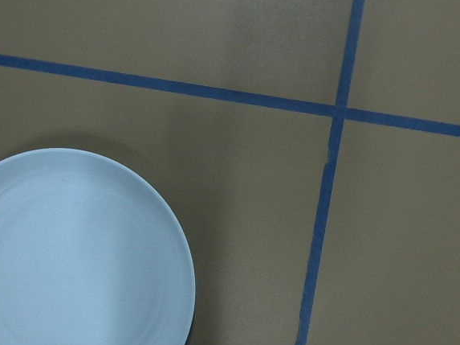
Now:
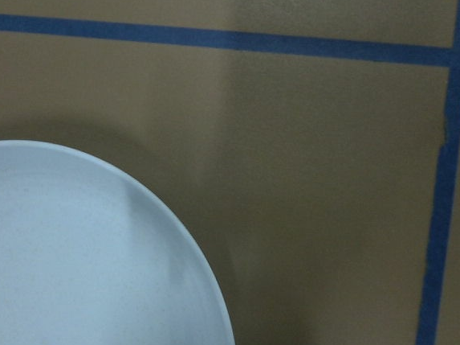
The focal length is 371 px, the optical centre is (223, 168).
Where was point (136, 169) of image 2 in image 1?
[137, 168]
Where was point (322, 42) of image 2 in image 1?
[258, 96]
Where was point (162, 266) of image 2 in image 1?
[152, 229]
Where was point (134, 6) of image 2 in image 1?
[141, 63]
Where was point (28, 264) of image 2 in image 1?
[63, 226]
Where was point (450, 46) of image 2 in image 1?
[334, 104]
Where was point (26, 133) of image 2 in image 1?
[65, 140]
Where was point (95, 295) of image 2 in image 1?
[107, 247]
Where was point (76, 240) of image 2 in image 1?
[96, 212]
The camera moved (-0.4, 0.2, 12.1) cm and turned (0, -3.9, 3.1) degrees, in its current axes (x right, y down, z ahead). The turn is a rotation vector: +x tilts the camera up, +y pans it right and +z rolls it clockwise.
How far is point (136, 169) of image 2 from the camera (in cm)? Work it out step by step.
Same point in image 1: (137, 168)
Lens distortion: small
Without the rotation = (137, 168) rotated by (0, 3.9, -3.1) degrees = (163, 172)
Parallax in x = 163 - 136 = 27 px
Pixels from centre = 163 - 223 = -60 px
Depth = (focal length * move right - pixels from centre * move ahead) / parallax = (371 * (-0.4) - (-60) * 12.1) / 27 = (-148.4 - (-726)) / 27 = 577.6 / 27 = 21.4 cm
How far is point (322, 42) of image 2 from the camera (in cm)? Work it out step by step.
Same point in image 1: (258, 96)
Lens distortion: small
Without the rotation = (258, 96) rotated by (0, 3.9, -3.1) degrees = (280, 93)
Parallax in y = 93 - 42 = 51 px
Pixels from centre = 93 - 168 = -75 px
Depth = (focal length * move down - pixels from centre * move ahead) / parallax = (371 * 0.2 - (-75) * 12.1) / 51 = (74.2 - (-907.5)) / 51 = 981.7 / 51 = 19.2 cm
